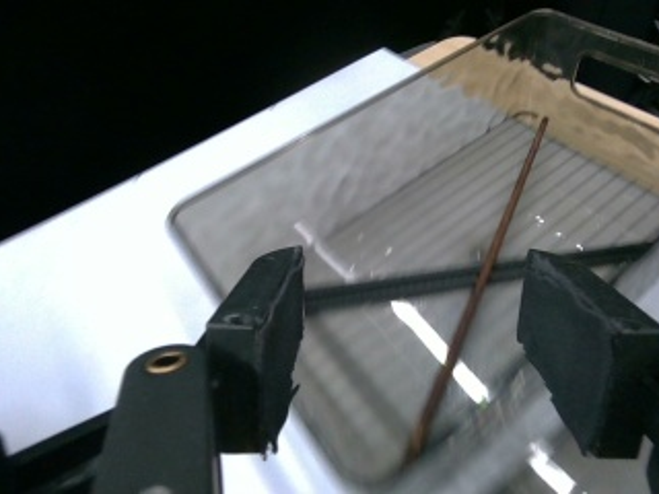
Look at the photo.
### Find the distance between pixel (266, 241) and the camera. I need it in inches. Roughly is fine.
10 inches

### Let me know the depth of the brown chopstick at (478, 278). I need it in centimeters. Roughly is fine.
24 centimeters

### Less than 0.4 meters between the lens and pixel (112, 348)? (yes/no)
Yes

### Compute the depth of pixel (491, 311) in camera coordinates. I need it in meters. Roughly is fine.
0.23 meters

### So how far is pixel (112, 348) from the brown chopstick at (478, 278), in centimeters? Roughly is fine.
21 centimeters

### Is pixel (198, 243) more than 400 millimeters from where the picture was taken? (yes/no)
No

